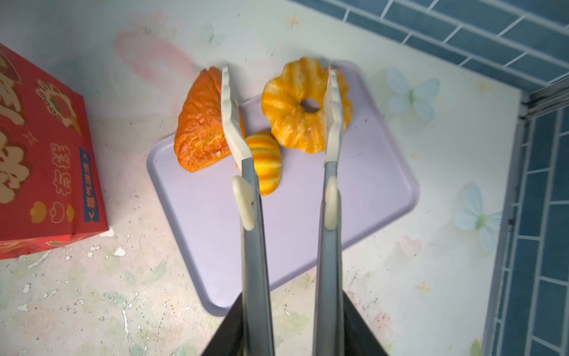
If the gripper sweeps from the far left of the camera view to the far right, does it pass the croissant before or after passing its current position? Before
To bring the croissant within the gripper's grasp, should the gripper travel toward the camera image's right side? No
